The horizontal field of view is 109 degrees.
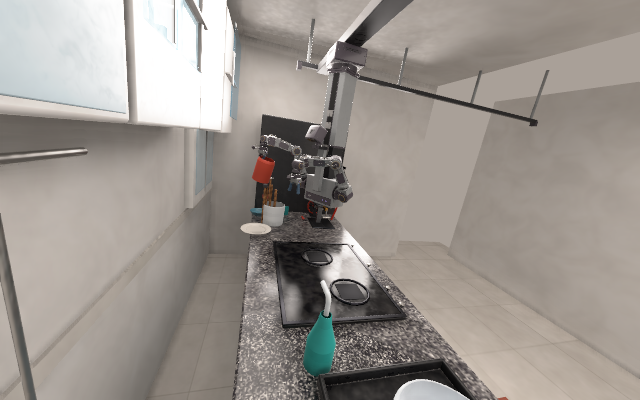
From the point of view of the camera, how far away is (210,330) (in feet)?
6.66

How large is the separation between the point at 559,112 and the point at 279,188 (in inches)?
148.02

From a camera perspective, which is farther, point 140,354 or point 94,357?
point 140,354

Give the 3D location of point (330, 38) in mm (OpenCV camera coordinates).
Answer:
(111, -1704, 2409)

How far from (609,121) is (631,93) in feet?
0.95

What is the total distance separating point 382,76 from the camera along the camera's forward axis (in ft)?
10.40

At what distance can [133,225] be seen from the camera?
1137 mm

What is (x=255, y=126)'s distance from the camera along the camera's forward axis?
2.95 metres

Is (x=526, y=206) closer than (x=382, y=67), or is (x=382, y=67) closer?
(x=382, y=67)

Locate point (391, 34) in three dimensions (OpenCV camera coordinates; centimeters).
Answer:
(67.0, -155.1, 213.9)

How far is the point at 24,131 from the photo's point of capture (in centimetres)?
57.4

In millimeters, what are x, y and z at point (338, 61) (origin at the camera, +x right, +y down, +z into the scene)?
(125, -932, 1537)

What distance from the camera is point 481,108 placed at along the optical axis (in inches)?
108.07

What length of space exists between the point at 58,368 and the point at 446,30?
3.01 m

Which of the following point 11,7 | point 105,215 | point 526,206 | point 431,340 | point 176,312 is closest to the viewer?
point 11,7

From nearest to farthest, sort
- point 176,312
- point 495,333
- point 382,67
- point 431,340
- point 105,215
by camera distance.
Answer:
point 105,215
point 431,340
point 176,312
point 495,333
point 382,67

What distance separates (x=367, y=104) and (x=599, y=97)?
263.6cm

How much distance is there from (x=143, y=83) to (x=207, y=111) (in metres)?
0.69

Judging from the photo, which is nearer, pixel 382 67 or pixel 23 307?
pixel 23 307

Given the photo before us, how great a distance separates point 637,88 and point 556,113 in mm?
664

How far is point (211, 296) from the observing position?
2.44m

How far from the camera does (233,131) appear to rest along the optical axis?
290.0 cm

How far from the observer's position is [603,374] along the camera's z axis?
2212mm
